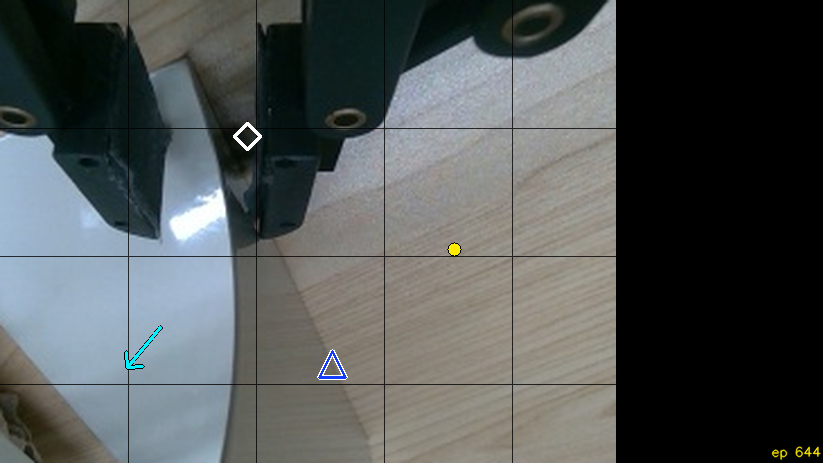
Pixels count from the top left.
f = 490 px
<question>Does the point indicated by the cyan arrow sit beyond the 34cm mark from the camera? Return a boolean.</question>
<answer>false</answer>
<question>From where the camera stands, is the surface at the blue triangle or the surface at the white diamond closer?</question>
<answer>surface at the white diamond</answer>
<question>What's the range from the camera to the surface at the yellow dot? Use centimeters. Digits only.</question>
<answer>12.9</answer>
